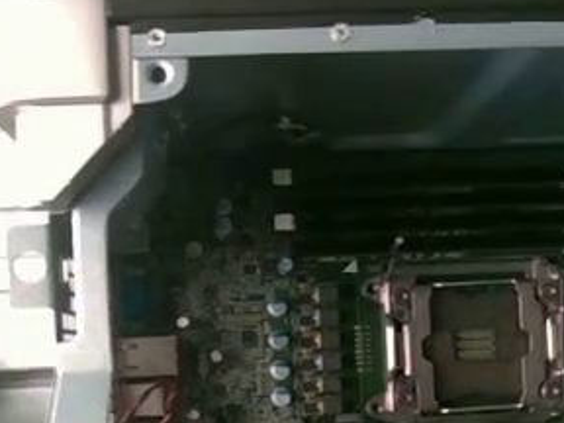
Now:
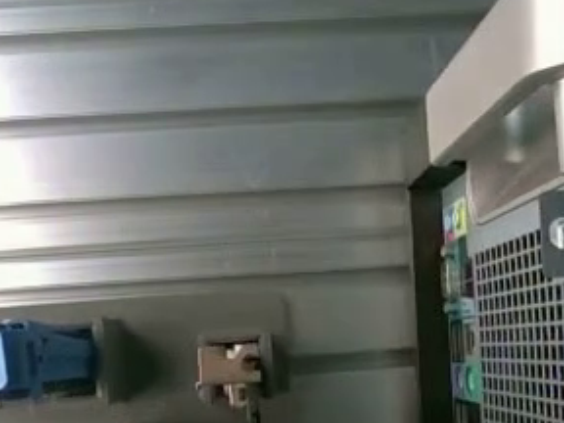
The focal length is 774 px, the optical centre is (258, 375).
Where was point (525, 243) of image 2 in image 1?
hidden
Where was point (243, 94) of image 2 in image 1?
out of view
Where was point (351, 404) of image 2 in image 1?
[36, 420]
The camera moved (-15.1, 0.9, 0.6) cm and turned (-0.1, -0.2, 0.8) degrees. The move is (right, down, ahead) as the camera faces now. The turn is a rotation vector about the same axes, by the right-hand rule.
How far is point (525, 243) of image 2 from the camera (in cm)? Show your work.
Match in image 1: hidden, so can't triangulate
Estimated depth ≈ 26.0 cm
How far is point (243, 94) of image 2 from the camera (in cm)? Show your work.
Match in image 1: out of view, so can't triangulate
Estimated depth ≈ 36.2 cm
